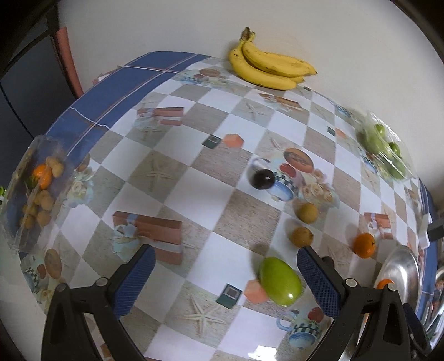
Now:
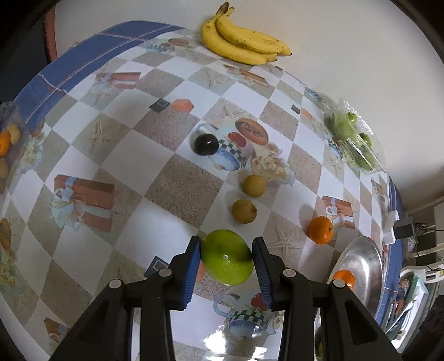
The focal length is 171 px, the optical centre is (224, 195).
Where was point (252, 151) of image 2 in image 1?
[302, 180]
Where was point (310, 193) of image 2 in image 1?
[354, 212]
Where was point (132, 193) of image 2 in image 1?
[201, 229]
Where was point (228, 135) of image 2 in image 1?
[279, 167]
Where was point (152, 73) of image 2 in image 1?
[195, 107]
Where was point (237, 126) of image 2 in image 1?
[285, 157]
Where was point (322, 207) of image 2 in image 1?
[364, 224]
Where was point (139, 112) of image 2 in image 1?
[193, 149]
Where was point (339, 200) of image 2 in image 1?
[378, 214]
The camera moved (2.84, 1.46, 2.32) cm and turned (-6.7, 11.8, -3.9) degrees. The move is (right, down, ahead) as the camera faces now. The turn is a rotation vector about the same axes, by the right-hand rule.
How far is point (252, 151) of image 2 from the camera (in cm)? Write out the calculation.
Match in image 1: (302, 180)
Lens distortion: too large to triangulate
Depth by eye ≈ 21.7 cm
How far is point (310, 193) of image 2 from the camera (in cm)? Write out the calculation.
Match in image 1: (354, 212)
Lens distortion: too large to triangulate
Depth by eye ≈ 22.9 cm
